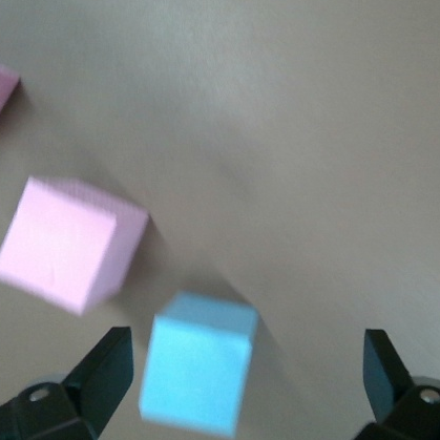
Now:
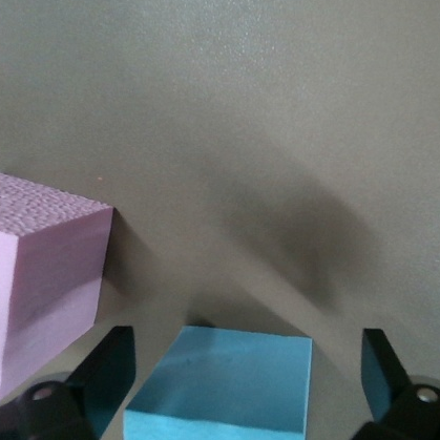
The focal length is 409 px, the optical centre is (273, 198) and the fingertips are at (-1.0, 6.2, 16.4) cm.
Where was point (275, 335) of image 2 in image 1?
[233, 302]
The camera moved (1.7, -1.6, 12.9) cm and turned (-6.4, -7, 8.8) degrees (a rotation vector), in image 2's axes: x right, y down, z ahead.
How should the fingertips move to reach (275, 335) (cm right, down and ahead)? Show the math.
In image 1: (233, 302)
Lens distortion: small
Without the rotation = (233, 302) rotated by (6.4, 7, -8.8) degrees = (296, 255)
Parallax in y = 255 - 335 = -80 px
Pixels from centre = 255 - 198 = 57 px
Depth = (focal length * move down - pixels from centre * move ahead) / parallax = (409 * (-1.6) - 57 * 12.9) / (-80) = (-654.4 - 735.3) / (-80) = -1389.7 / (-80) = 17.4 cm
Right of the camera = (x - centre x) * depth / focal length = (275 - 273) * 17.4 / 409 = 0.1 cm
Down from the camera = (y - centre y) * depth / focal length = (335 - 198) * 17.4 / 409 = 5.8 cm
Offset = (right, down, depth) - fingertips = (0.1, 5.8, 17.4) - (-1.0, 6.2, 16.4) = (1.1, -0.4, 1.0) cm
Between the fingers? maybe
